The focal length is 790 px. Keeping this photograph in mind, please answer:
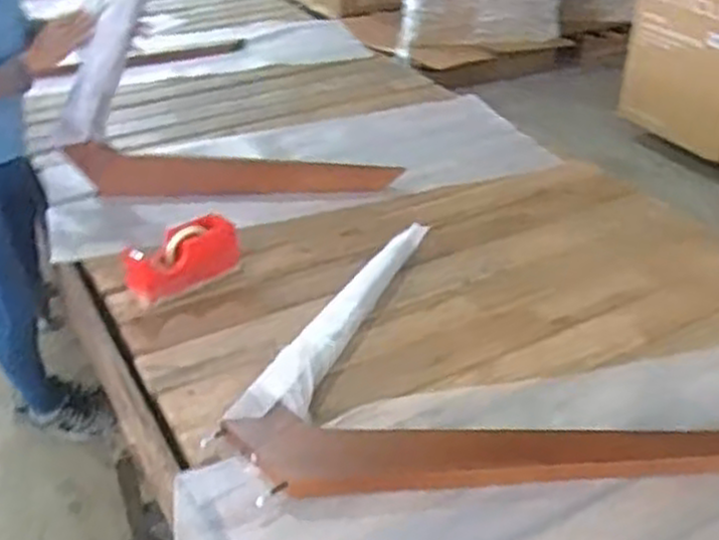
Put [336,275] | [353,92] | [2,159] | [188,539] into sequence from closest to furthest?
[188,539] < [336,275] < [2,159] < [353,92]

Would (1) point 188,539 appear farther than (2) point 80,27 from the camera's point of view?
No

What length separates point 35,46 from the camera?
1.78 meters

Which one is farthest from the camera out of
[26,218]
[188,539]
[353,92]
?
[353,92]

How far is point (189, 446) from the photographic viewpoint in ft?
4.00

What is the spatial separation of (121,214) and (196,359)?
0.56 meters

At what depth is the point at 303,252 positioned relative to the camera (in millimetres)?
1626

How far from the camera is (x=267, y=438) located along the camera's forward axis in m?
1.14

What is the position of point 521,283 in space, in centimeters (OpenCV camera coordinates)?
(34.3, 2.8, 166.8)

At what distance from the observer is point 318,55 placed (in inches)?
113.02

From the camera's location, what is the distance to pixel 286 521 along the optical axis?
3.425ft

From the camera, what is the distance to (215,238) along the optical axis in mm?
1564

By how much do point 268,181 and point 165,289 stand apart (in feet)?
1.80

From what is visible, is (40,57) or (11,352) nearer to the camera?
(40,57)

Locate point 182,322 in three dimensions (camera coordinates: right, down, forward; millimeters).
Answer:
(-343, 101, 1527)

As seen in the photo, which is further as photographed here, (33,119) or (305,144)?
(305,144)

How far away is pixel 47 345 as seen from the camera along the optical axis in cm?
252.2

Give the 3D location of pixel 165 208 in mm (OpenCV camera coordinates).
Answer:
(-436, -138, 1771)

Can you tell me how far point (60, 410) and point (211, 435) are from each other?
126.0 cm

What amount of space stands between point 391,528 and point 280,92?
6.244 ft

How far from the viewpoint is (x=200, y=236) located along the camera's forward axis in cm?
155.2

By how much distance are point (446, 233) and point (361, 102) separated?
0.93 metres

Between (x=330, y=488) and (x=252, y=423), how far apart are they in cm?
19.1
